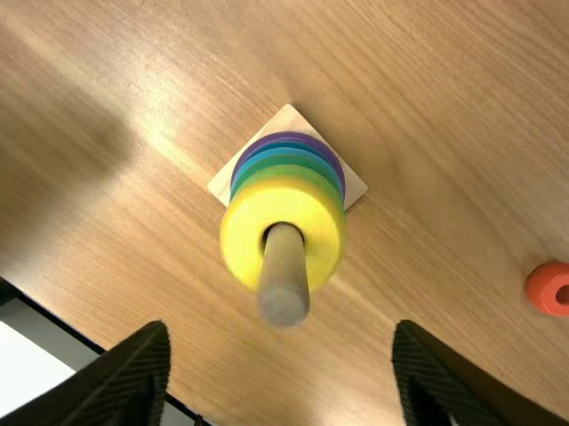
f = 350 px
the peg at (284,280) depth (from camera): 91 mm.
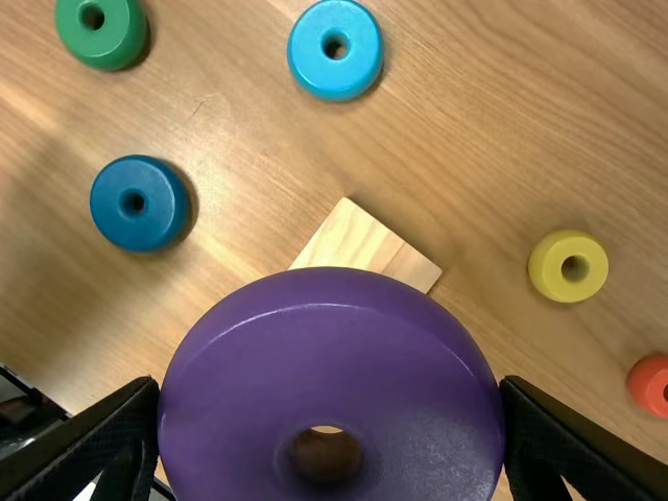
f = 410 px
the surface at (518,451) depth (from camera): 83 mm.
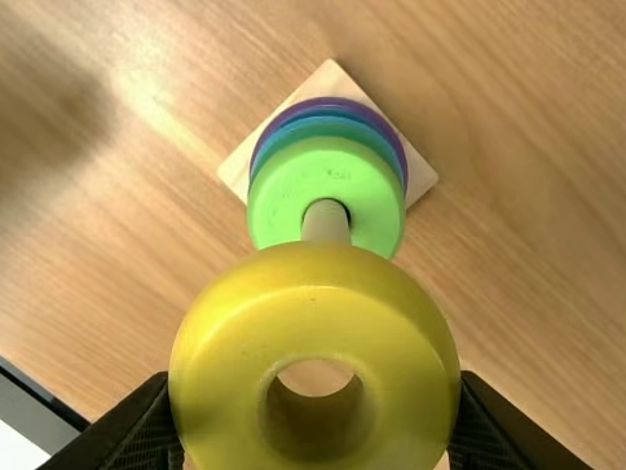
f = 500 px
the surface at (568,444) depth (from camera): 322 mm.
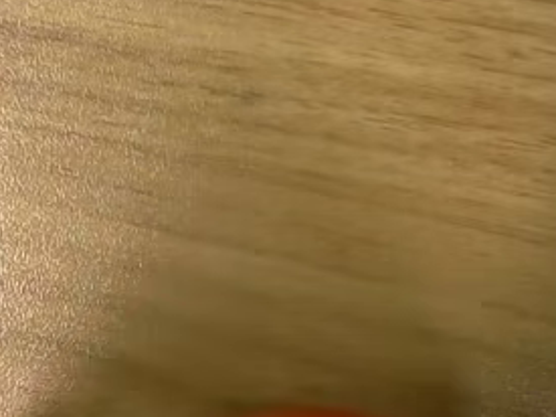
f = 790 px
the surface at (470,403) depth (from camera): 101 mm.
